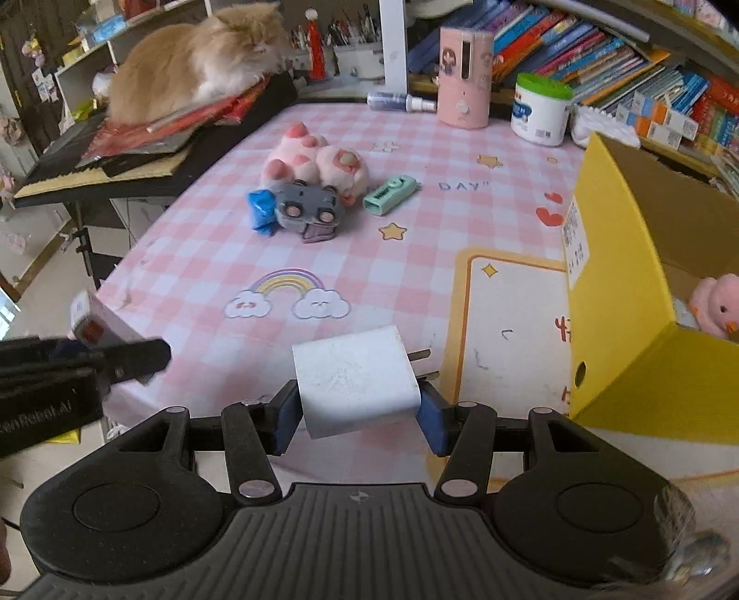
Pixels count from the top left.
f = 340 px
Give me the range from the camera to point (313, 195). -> Approximately 30.1 cm.
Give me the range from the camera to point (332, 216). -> Approximately 29.4 cm.
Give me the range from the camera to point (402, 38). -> Approximately 44.5 cm.
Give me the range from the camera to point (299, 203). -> Approximately 29.0 cm.
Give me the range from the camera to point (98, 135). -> Approximately 58.4 cm.
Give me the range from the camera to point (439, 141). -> Approximately 44.5 cm.
